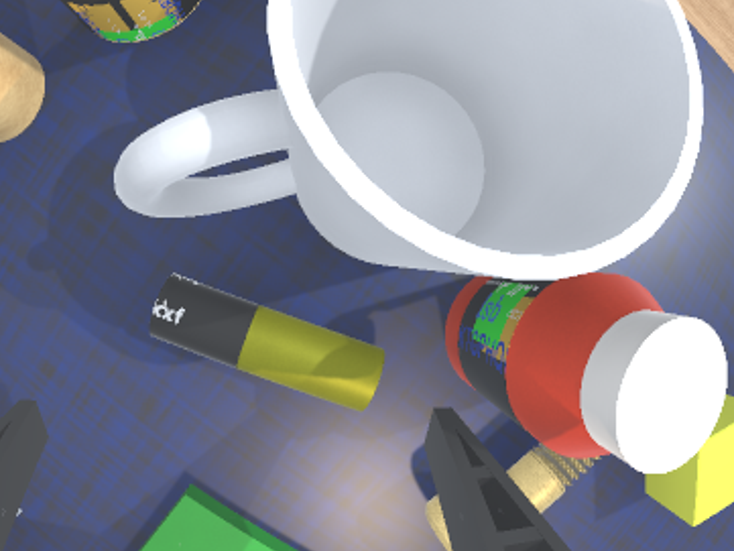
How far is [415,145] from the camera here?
161 millimetres

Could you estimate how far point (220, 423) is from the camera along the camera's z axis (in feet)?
0.525

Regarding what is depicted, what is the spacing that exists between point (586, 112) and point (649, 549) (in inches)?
7.94

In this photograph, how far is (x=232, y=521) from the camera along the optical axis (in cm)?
15.5

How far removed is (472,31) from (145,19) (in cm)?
10.1

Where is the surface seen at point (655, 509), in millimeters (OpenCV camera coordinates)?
(134, 102, 185)

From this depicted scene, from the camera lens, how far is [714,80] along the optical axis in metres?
0.182

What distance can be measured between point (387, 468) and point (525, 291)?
84mm

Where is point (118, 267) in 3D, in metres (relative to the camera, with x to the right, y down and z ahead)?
(-0.083, -0.003, 0.154)

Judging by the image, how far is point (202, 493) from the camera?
0.159 meters

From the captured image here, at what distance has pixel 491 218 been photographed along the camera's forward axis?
0.140 m

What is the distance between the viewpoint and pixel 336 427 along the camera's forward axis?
0.542 feet

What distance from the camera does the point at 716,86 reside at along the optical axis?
182mm
